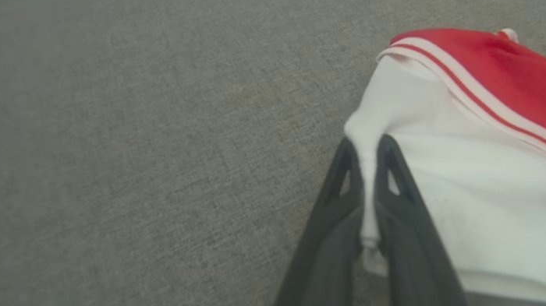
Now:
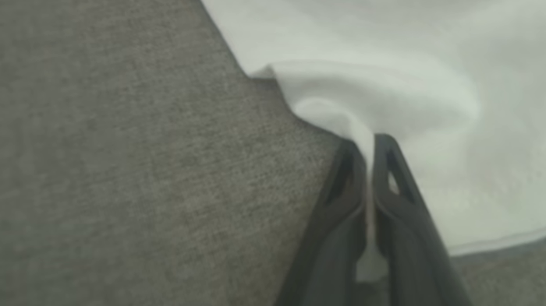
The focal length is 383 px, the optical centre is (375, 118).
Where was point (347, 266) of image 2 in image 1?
on the gripper
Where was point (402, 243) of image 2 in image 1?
on the gripper
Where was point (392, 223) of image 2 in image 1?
on the gripper
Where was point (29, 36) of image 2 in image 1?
out of view
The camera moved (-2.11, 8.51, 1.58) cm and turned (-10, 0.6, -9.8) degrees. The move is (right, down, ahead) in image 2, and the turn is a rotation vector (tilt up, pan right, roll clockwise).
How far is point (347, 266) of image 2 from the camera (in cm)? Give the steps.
Same point in image 1: it moves with the camera, so can't triangulate
Depth ≈ 6.9 cm
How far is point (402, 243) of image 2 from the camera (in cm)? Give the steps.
Same point in image 1: it moves with the camera, so can't triangulate
Depth ≈ 7.2 cm
